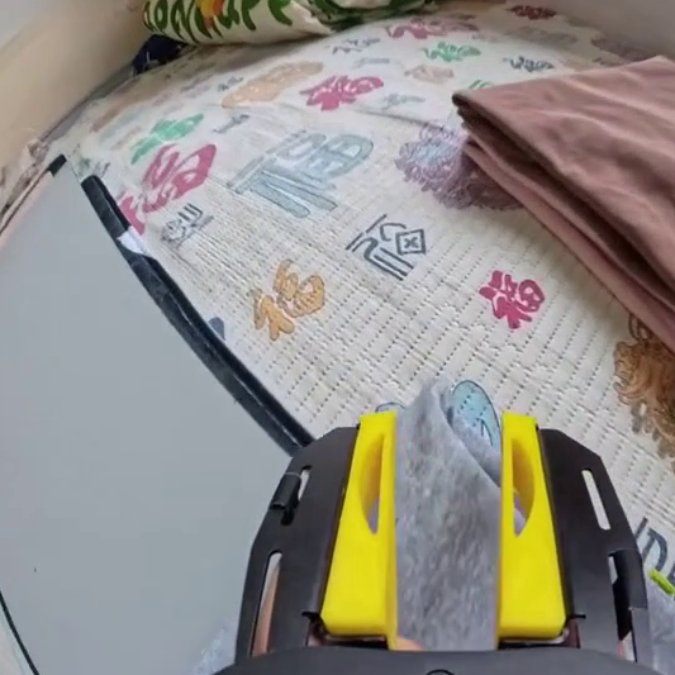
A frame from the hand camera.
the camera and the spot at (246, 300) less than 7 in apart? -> No.
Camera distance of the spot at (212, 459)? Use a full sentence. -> In camera coordinates, the spot at (212, 459) has a depth of 225 mm.
